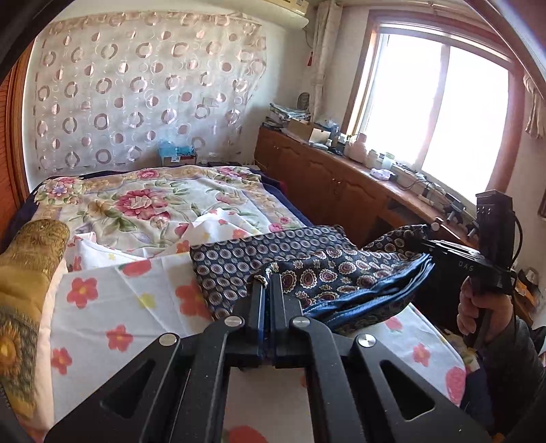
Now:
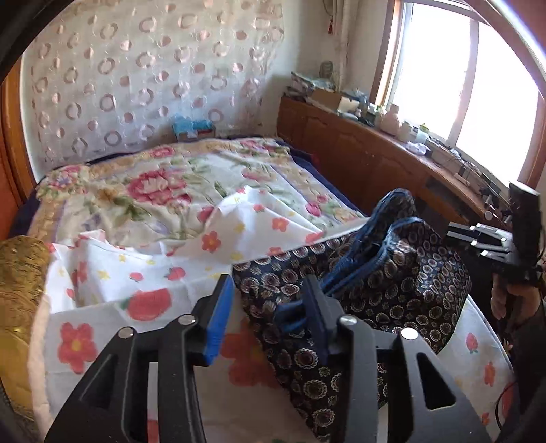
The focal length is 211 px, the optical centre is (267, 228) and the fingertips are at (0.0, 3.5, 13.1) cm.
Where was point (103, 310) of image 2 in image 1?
[106, 270]
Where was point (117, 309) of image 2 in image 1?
[116, 270]
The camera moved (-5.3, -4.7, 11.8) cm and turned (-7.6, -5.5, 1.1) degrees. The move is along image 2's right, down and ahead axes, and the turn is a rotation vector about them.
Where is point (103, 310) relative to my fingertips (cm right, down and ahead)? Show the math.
Match in image 1: (106, 270)
Lens distortion: too large to triangulate
Depth by eye ≈ 14.5 cm
Right of the camera ≈ -15.9 cm
Down from the camera ≈ 7.9 cm
From the fingertips = (right, down, depth) - fingertips = (-15.9, 7.9, 14.5) - (0.0, 3.5, 13.1) = (-15.9, 4.4, 1.4) cm
Is that point where the fingertips would close? no
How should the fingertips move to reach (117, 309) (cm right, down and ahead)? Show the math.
Match in image 1: (116, 270)
Lens distortion: too large to triangulate
Depth by eye ≈ 15.1 cm
Right of the camera ≈ -14.3 cm
Down from the camera ≈ 7.7 cm
From the fingertips = (right, down, depth) - fingertips = (-14.3, 7.7, 15.1) - (0.0, 3.5, 13.1) = (-14.3, 4.2, 2.0) cm
Is that point where the fingertips would close? no
